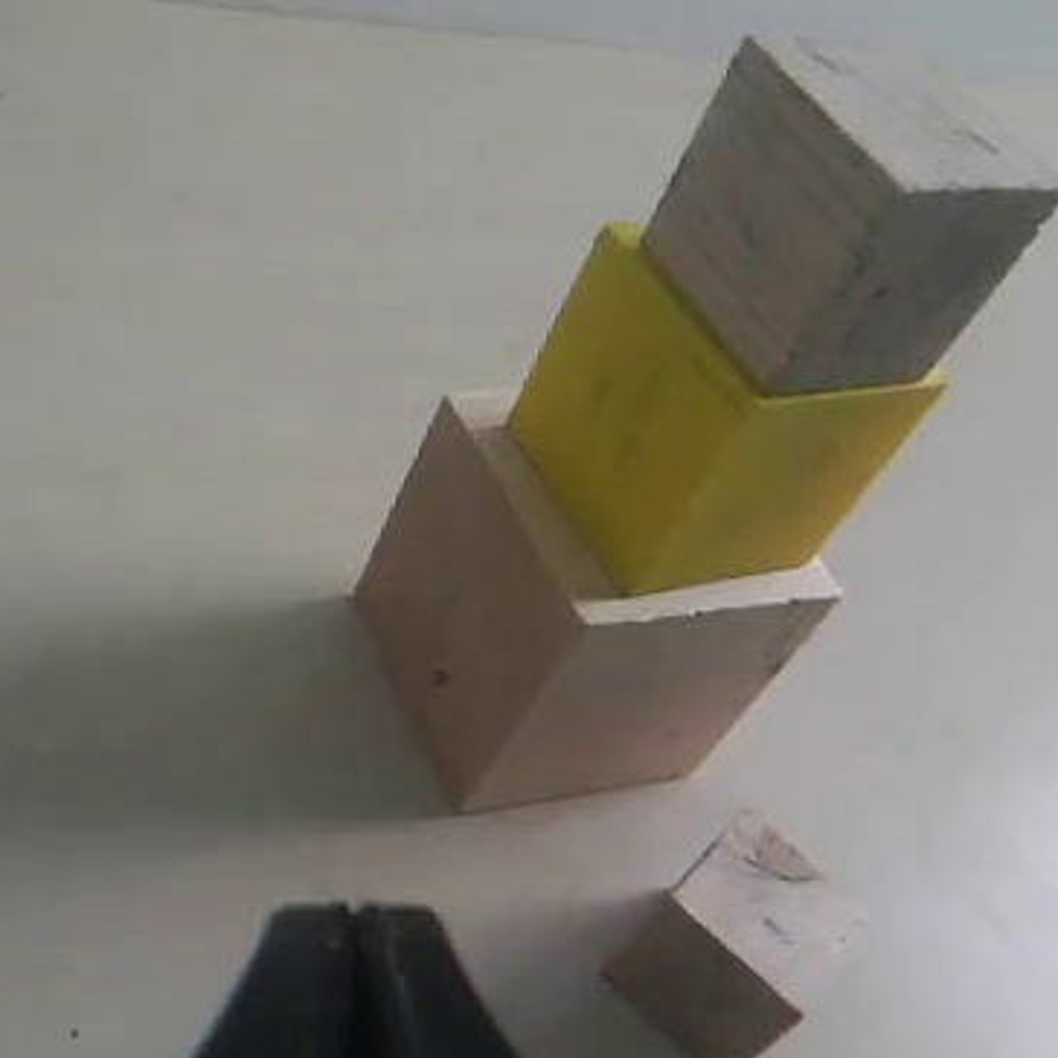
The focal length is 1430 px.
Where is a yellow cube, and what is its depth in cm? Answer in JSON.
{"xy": [690, 478], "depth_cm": 30.6}
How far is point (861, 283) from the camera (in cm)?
27.2
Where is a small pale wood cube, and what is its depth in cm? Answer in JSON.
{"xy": [742, 951], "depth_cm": 32.7}
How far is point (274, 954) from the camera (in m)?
0.105
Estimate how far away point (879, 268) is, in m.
0.271
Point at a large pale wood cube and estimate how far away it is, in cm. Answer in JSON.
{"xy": [547, 684], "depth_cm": 33.6}
